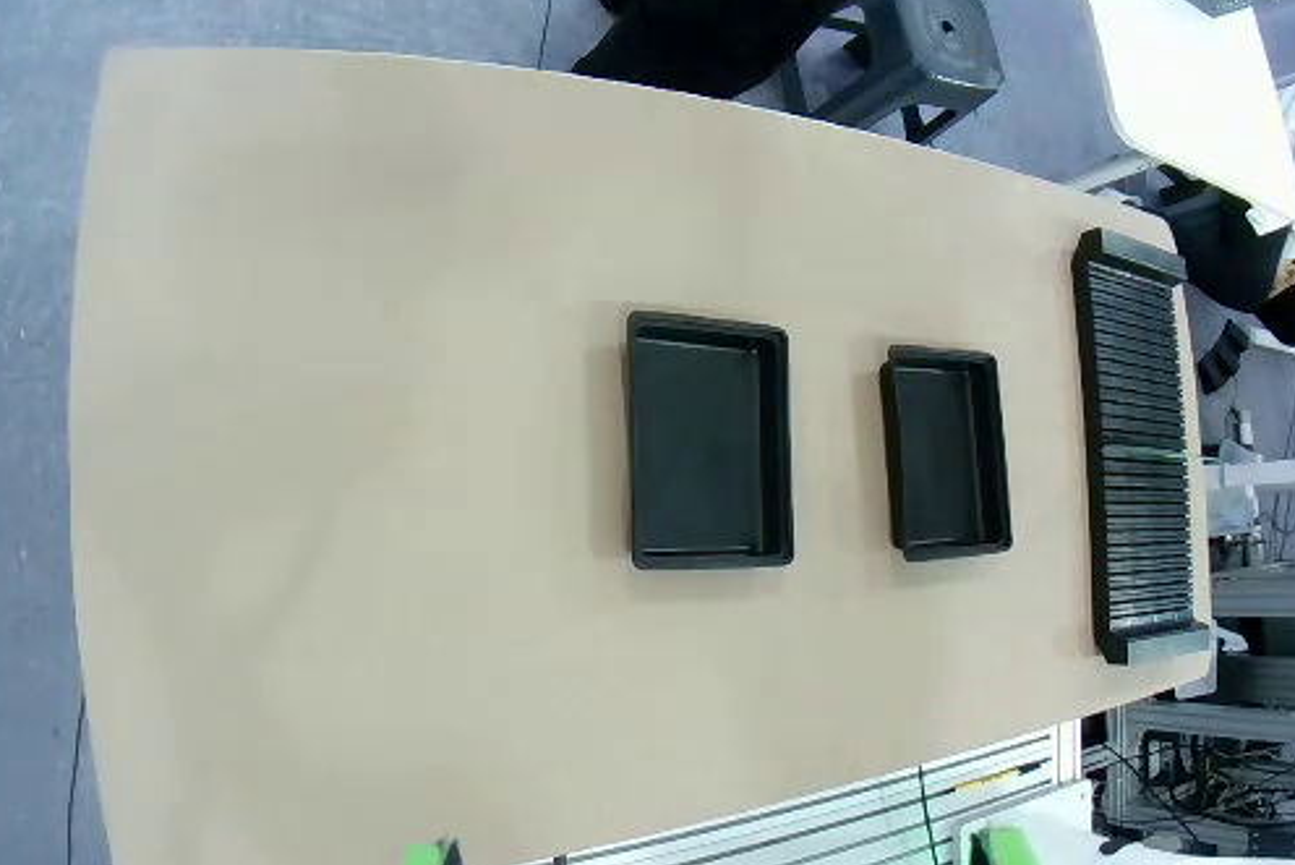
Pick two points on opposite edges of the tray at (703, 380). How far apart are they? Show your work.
True span ≈ 12.6 cm
Edge pixels: (630, 441), (787, 437)
Apparent span = √((787 - 630)² + (441 - 437)²) = 157 px
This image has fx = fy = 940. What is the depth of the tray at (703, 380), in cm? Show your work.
Depth = focal length · true span / apparent span = 940 · 12.6 / 157 = 75.4 cm
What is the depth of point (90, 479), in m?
0.499
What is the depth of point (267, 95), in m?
0.548
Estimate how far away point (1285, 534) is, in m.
3.169
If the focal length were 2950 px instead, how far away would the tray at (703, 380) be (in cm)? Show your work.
Depth = focal length · true span / apparent span = 2950 · 12.6 / 157 = 236.8 cm
